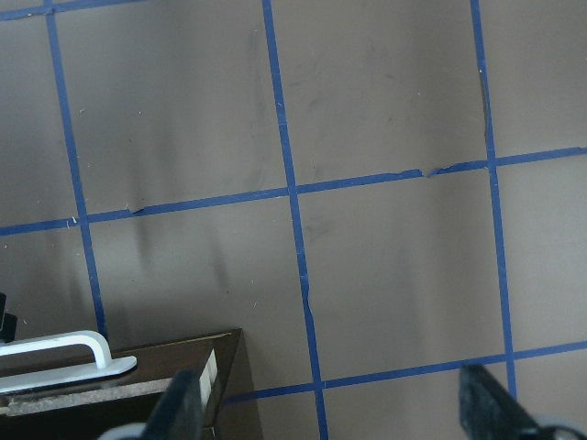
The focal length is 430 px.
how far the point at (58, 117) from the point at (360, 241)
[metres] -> about 0.375 metres
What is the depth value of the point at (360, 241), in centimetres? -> about 50.5 centimetres
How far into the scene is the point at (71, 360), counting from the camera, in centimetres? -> about 49.8 centimetres
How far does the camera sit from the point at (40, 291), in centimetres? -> about 49.7 centimetres
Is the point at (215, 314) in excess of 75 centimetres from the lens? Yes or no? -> no
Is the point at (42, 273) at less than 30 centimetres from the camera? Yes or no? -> no
